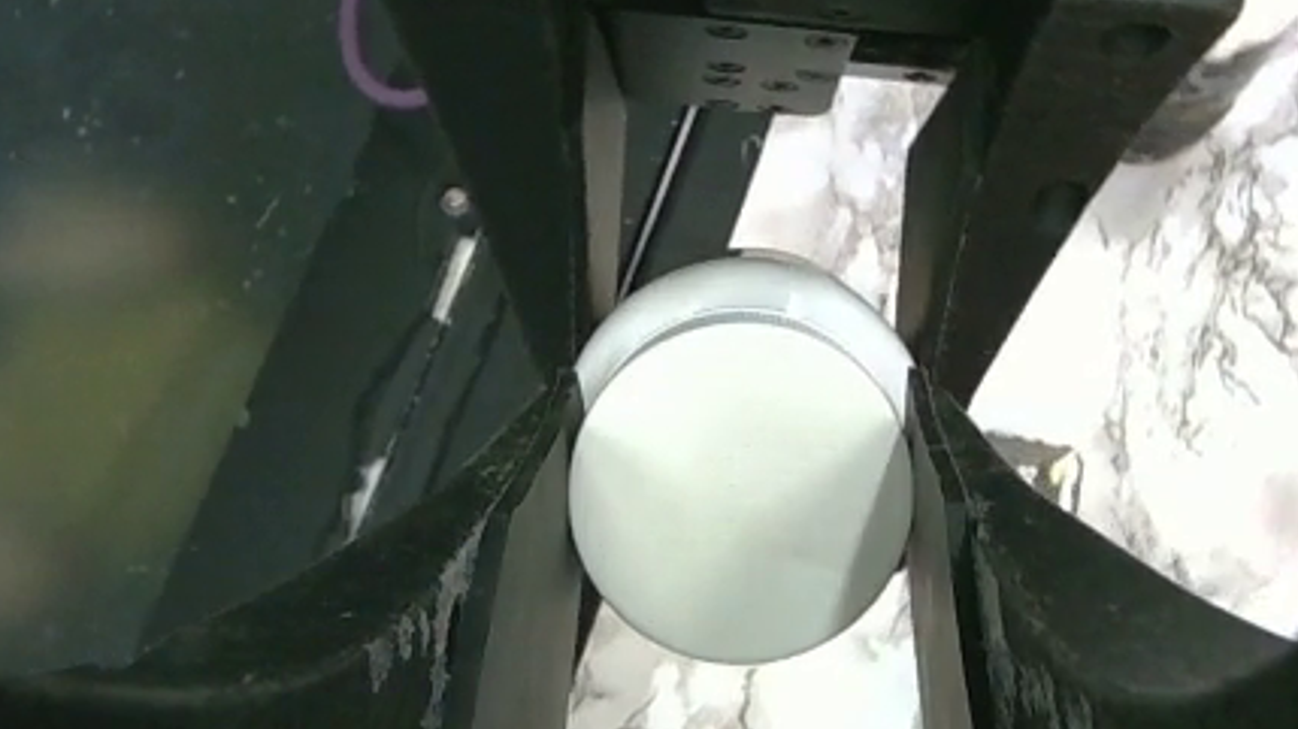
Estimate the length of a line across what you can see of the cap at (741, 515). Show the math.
Real span ≈ 5.2 cm
Edges: (741, 255), (741, 663)
Apparent span = 663 - 255 = 408 px
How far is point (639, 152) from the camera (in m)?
0.50
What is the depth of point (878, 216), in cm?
48.7
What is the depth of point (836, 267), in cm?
48.0
